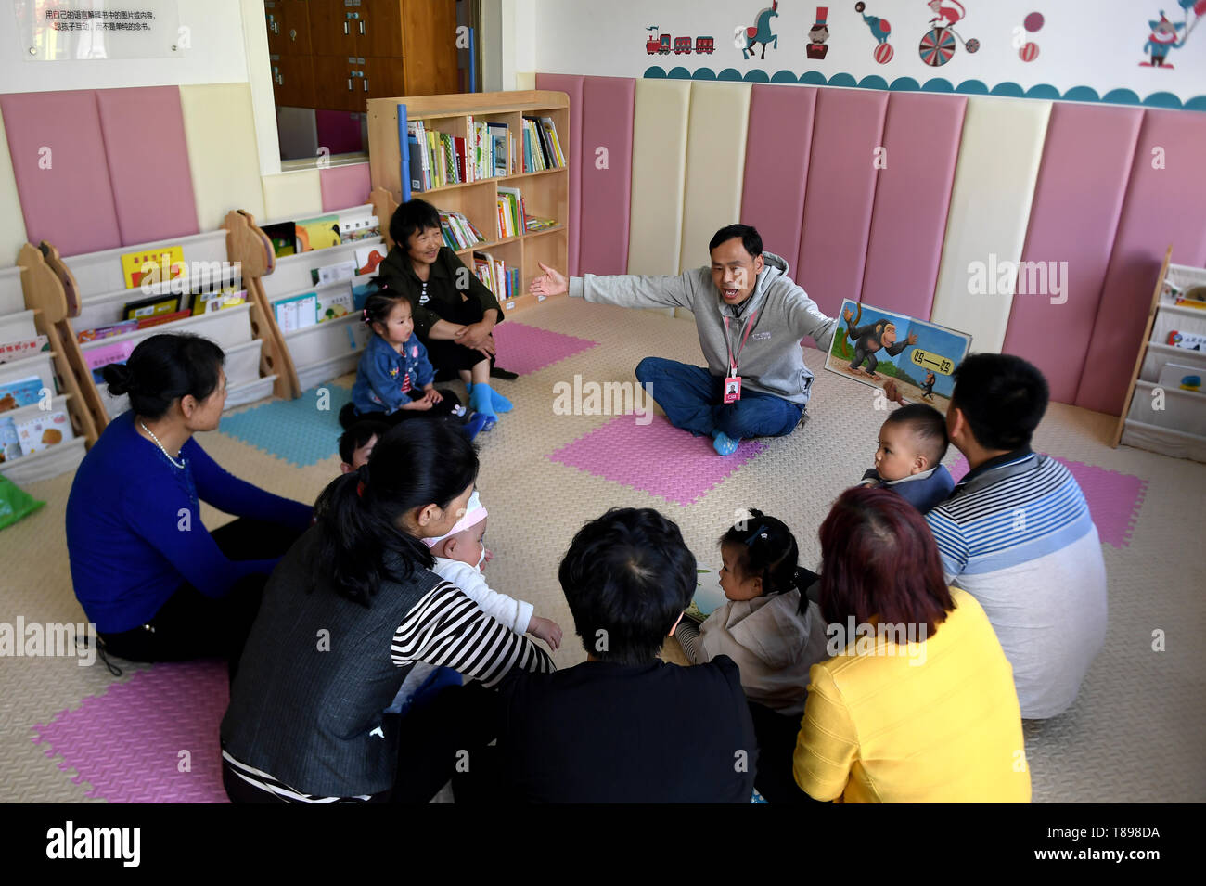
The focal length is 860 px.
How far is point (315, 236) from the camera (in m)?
3.884
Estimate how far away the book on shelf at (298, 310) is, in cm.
383.2
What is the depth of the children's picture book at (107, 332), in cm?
324.2
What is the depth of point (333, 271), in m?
3.965
